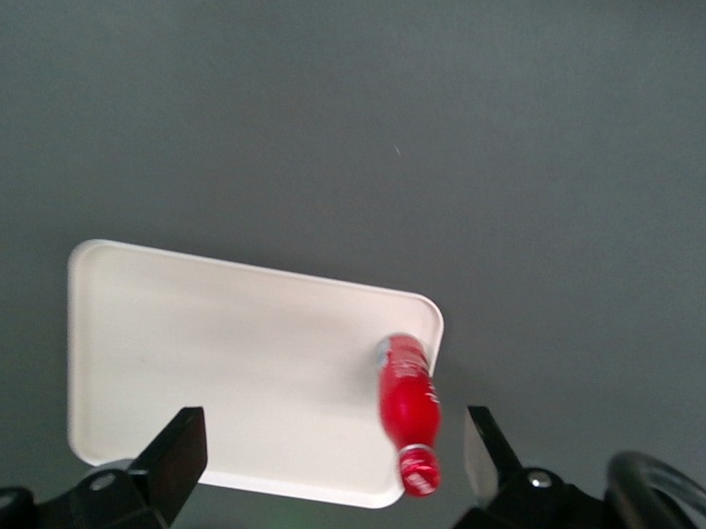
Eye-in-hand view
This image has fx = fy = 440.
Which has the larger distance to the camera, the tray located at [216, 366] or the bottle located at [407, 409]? the tray
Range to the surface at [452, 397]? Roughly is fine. 49 centimetres
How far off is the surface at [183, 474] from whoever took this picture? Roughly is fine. 13 centimetres
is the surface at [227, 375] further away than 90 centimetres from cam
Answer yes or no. no
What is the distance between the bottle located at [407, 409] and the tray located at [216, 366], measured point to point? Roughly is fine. 23 centimetres
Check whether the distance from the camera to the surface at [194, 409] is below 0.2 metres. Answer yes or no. yes
